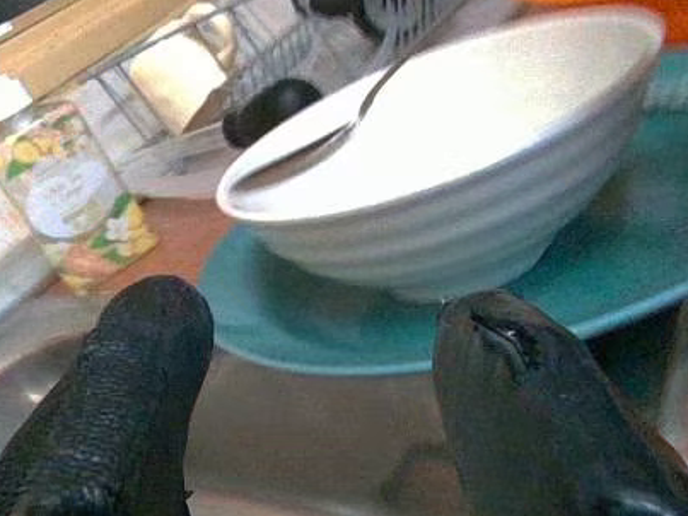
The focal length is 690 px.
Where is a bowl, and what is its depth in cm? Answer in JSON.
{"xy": [492, 173], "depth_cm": 18.8}
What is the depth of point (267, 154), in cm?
31.1
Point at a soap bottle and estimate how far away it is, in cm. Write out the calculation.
Position in the image: (43, 156)
Opposite edges: (4, 188), (89, 131)
Apparent span = √((89 − 4)² + (188 − 131)²) = 102 px
Physical span ≈ 6.9 cm
Distance from the camera = focal length × physical span ÷ apparent span = 690 × 6.9 ÷ 102 = 46.7 cm
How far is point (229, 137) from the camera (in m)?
0.506
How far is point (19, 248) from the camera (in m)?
0.569
